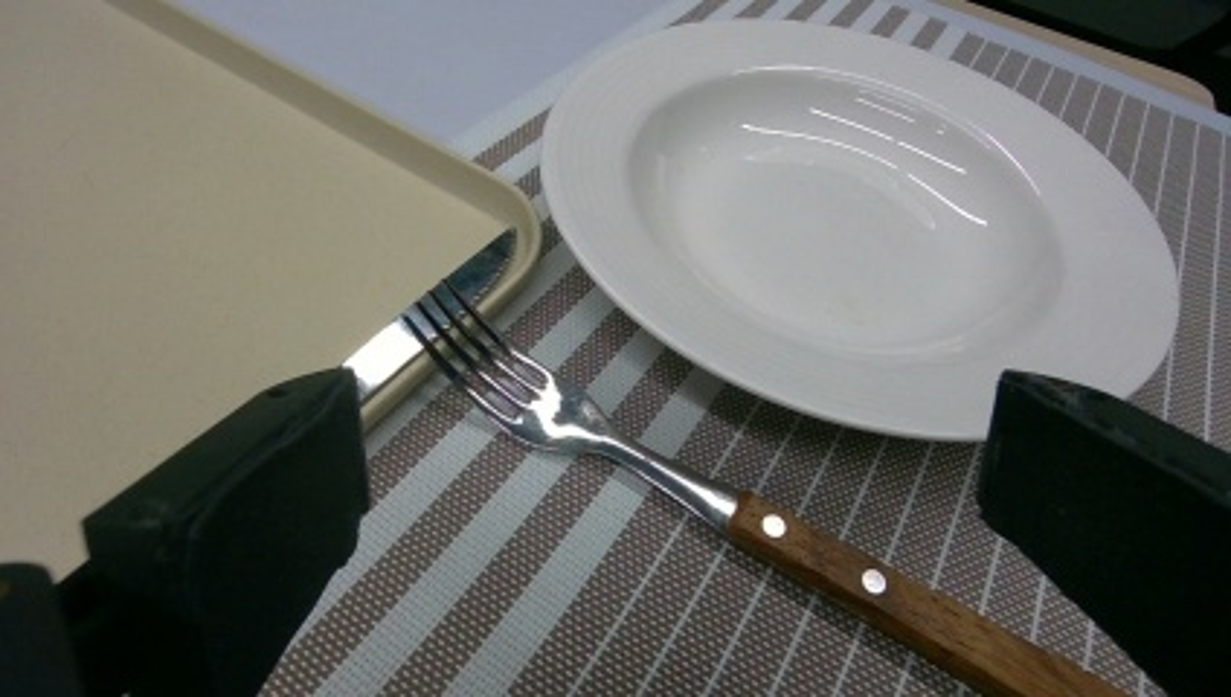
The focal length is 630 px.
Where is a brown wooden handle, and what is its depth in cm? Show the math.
Location: (956, 637)
Edge pixels: (903, 643), (932, 590)
Size in pixels = sqrt((932 - 903)**2 + (643 - 590)**2) = 60 px
Actual size ~ 1.5 cm
Distance from the camera = focal length * actual size / size in pixels = 630 * 1.5 / 60 = 15.8 cm
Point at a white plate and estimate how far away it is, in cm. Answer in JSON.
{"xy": [840, 216], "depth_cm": 24.3}
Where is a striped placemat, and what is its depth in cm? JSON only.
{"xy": [535, 582], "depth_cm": 15.7}
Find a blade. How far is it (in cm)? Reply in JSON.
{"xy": [390, 349], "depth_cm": 17.7}
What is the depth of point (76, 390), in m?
0.175
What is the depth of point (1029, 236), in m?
0.223
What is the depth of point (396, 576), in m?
0.155
